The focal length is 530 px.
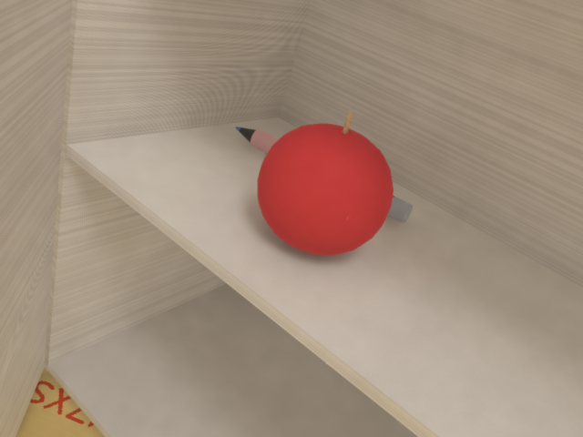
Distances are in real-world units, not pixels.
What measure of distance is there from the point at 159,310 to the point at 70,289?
105 millimetres

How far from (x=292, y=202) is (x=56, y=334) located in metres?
0.226

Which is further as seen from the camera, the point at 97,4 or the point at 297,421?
the point at 297,421

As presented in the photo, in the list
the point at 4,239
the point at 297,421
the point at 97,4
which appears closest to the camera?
the point at 4,239

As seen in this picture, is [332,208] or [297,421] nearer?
[332,208]

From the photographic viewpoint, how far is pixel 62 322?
1.186ft

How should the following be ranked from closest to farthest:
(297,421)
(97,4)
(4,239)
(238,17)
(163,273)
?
(4,239) → (97,4) → (238,17) → (297,421) → (163,273)

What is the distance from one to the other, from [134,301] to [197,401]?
0.303 feet

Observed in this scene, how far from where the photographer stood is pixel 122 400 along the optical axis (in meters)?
0.365

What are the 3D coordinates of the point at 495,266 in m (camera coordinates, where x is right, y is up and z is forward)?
(0.121, -0.028, 0.311)

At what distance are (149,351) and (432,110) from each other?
0.905 feet

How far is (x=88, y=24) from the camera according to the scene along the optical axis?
0.265 m

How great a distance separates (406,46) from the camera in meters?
0.353

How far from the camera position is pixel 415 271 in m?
0.279

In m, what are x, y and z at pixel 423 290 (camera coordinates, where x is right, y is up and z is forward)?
(0.066, -0.037, 0.265)

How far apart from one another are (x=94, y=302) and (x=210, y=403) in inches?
4.39

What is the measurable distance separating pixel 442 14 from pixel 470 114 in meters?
0.066

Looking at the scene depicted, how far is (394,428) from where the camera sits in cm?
41.3

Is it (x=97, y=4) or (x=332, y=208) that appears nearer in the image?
(x=332, y=208)

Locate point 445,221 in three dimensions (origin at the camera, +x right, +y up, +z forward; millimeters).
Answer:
(102, -2, 347)

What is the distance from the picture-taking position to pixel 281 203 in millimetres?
237

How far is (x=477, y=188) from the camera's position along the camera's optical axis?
0.345m

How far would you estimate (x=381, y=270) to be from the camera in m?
0.270
